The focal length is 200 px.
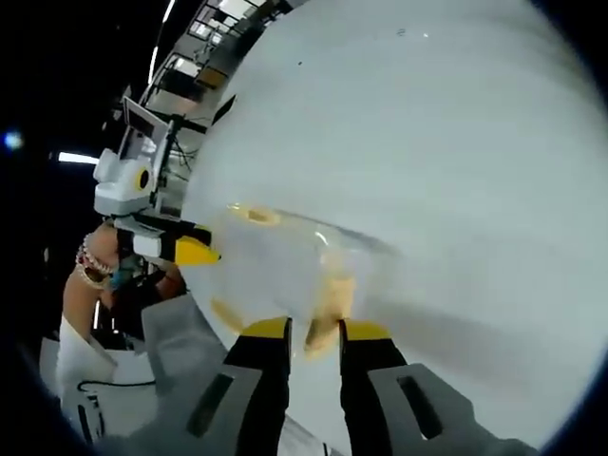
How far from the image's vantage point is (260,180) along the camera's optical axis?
303 mm

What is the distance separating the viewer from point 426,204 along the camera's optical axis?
5.85 inches

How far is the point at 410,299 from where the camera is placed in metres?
0.146

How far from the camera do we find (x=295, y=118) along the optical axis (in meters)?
0.274

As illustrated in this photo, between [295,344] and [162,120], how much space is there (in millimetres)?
790

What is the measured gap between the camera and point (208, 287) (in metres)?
0.388

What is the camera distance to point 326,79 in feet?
0.810

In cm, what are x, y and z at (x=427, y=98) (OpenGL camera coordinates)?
(12.1, 13.8, -14.9)

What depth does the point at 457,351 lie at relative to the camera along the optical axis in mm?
109

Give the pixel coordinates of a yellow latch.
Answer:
[328, 309]

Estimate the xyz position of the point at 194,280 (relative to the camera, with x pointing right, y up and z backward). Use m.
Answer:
(-0.311, -0.132, -0.458)

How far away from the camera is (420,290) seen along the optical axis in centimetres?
14.2

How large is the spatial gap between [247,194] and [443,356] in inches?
13.50

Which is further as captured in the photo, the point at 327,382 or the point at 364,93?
the point at 364,93

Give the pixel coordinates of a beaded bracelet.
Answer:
(89, 258)

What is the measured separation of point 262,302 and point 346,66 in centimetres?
37.0

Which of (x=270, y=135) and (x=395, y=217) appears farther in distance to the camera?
(x=270, y=135)

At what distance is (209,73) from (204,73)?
0.121 meters

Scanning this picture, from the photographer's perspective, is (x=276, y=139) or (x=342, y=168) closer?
(x=342, y=168)
